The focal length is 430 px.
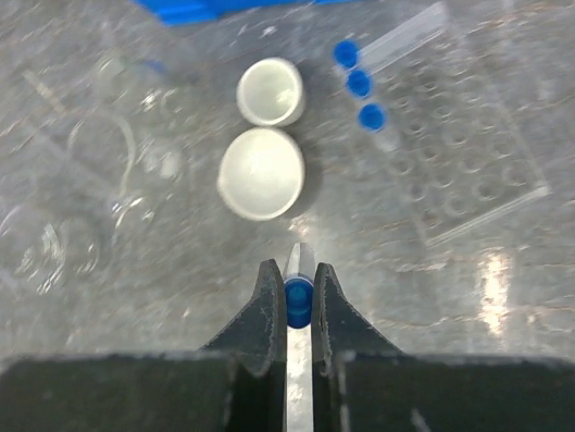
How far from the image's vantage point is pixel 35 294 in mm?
411

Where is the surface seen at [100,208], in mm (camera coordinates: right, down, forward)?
(-166, -7, 384)

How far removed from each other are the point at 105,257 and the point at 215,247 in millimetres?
110

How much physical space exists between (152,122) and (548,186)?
12.03 inches

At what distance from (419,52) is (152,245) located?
0.847 ft

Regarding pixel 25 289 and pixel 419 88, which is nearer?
pixel 419 88

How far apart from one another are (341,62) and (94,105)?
0.262 m

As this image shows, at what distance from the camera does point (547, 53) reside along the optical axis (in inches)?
10.28

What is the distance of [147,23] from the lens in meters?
0.370

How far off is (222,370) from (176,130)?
0.344 metres

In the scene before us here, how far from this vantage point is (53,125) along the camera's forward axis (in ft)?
1.330

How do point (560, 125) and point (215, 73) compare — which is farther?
point (215, 73)

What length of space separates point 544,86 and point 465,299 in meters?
0.147

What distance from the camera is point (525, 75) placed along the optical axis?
265 millimetres

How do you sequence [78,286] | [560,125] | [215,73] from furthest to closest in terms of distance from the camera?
[78,286] > [215,73] > [560,125]

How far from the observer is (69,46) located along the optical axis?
1.313 feet

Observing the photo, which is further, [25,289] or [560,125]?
[25,289]

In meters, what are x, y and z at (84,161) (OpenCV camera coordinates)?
(-0.184, -0.049, 0.392)

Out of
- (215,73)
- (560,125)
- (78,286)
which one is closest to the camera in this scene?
(560,125)

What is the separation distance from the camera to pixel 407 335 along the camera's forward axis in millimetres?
290

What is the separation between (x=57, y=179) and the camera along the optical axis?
0.403m

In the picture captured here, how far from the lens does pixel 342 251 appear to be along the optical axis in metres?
0.306

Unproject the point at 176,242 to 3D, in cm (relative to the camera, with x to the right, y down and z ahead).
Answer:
(-9.1, 2.2, 35.6)
